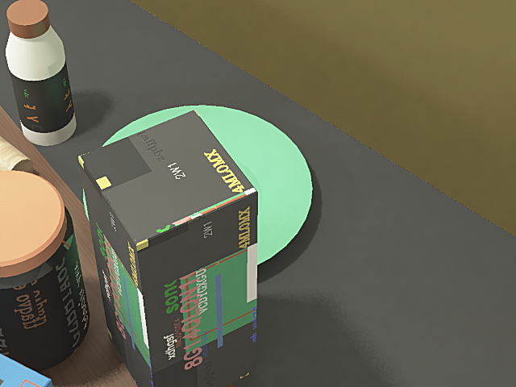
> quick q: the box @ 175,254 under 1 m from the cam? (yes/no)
Yes.
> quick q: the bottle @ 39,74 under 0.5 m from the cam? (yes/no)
No.
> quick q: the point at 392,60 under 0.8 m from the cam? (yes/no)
No.
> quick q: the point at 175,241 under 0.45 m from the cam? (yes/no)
No.
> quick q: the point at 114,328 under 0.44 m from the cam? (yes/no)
No.
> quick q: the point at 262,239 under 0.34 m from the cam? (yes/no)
No.
